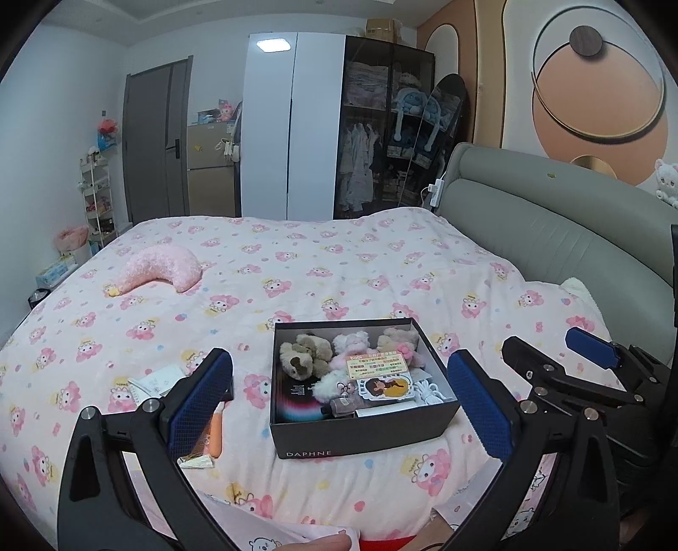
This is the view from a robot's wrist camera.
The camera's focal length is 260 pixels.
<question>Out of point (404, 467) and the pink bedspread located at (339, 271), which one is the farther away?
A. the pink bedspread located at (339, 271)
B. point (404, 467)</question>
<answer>A.</answer>
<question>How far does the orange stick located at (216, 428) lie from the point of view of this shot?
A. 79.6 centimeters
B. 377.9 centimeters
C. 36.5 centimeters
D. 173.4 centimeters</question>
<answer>C.</answer>
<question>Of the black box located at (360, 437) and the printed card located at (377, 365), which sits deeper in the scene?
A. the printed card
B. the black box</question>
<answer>A.</answer>
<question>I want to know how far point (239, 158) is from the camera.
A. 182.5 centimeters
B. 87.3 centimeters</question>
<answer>A.</answer>
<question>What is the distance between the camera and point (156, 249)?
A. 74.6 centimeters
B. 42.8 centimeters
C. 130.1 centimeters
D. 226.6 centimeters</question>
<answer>A.</answer>
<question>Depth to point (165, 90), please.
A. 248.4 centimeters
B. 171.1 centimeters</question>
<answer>B.</answer>
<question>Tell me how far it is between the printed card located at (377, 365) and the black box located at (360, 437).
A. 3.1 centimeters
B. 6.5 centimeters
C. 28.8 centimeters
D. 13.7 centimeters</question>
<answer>D.</answer>
